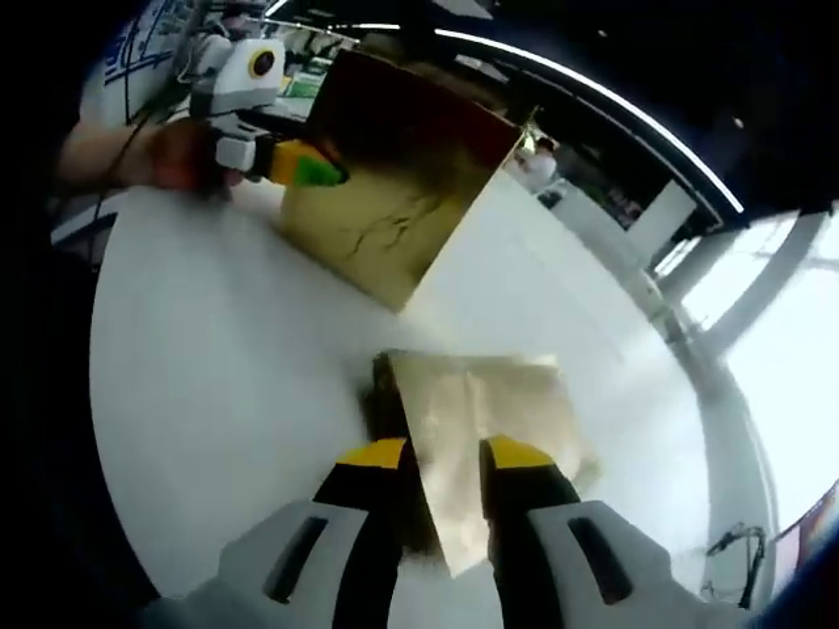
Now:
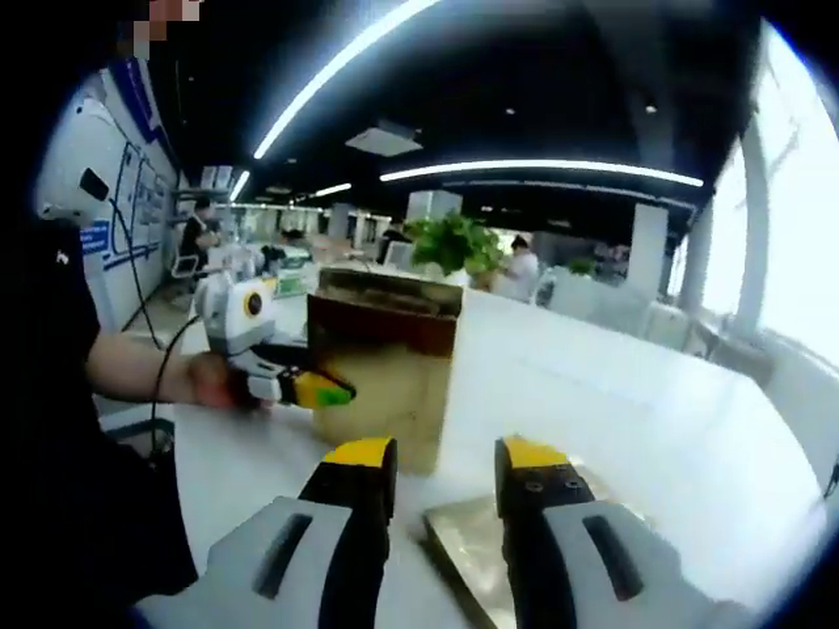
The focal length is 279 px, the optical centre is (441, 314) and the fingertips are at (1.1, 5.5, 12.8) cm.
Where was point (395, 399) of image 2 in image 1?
[392, 200]
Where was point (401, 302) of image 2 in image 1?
[457, 85]
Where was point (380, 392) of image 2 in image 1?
[378, 186]
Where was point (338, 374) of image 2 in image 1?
[335, 151]
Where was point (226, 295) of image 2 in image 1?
[232, 49]
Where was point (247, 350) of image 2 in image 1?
[231, 112]
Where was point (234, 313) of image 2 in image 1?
[234, 68]
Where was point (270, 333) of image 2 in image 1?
[268, 102]
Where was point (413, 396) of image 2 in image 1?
[415, 203]
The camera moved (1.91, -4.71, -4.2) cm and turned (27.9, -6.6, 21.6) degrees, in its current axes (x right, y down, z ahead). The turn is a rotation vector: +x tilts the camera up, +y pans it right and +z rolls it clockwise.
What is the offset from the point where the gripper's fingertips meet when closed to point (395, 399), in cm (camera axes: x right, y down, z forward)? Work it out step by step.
Match in image 1: (392, 200)
Lens distortion: too large to triangulate
Depth ≈ 21.5 cm
Right of the camera ≈ -3.7 cm
Down from the camera ≈ 6.8 cm
From the fingertips = (right, down, depth) - fingertips = (-3.7, 6.8, 21.5) - (1.1, 5.5, 12.8) = (-4.8, 1.3, 8.7) cm
If I closed now, would that point be between the fingertips? no
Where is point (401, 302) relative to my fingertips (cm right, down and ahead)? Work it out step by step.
Match in image 1: (457, 85)
Lens distortion: too large to triangulate
Depth ≈ 20.6 cm
Right of the camera = (x - centre x) * depth / focal length = (401 - 441) * 20.6 / 279 = -3.0 cm
Down from the camera = (y - centre y) * depth / focal length = (302 - 314) * 20.6 / 279 = -0.9 cm
From the fingertips = (right, down, depth) - fingertips = (-3.0, -0.9, 20.6) - (1.1, 5.5, 12.8) = (-4.1, -6.4, 7.8) cm
If I closed now, would that point be between the fingertips? no
